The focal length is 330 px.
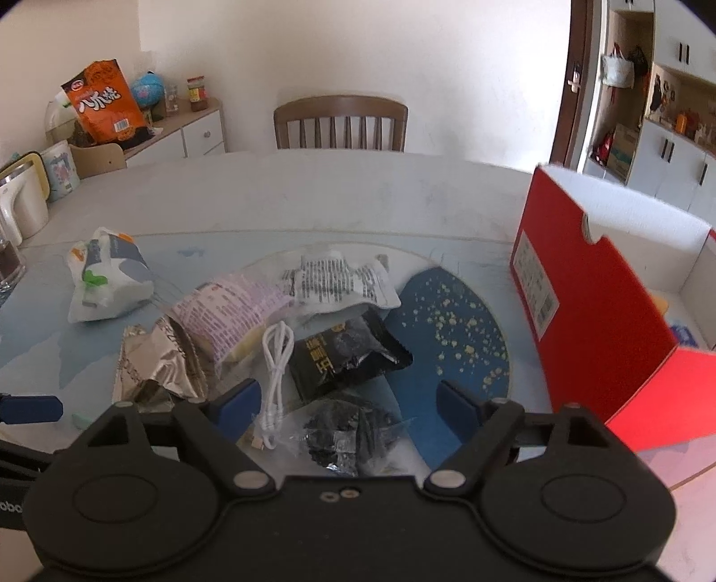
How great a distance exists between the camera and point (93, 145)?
594 mm

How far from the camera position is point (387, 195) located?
0.416 metres

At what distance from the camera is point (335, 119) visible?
3.410ft

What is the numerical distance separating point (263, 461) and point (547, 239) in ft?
0.816

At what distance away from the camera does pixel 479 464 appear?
0.060m

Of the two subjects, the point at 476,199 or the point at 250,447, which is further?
the point at 476,199

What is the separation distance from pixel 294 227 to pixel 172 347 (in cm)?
21.5

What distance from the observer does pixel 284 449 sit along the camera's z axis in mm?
174

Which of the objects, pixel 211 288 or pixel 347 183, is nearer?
pixel 211 288

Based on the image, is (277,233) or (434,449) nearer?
(434,449)

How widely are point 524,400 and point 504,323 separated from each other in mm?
73

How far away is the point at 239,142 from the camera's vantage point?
1.143 m

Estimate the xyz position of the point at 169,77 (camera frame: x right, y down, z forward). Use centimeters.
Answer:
(-71.2, -90.1, 93.4)

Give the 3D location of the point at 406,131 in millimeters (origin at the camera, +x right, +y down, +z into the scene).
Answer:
(207, -641, 1093)

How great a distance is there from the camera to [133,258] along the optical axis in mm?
260

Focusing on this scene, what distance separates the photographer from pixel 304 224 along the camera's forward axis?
1.178 ft

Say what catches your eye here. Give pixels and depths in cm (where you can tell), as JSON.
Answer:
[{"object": "red box", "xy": [595, 323], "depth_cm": 15.1}, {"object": "coiled white cable", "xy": [275, 366]}, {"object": "pink-printed pouch", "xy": [233, 313], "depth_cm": 19.6}, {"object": "black sachet", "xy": [344, 358], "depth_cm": 18.6}]

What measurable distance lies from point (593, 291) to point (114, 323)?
0.364 metres
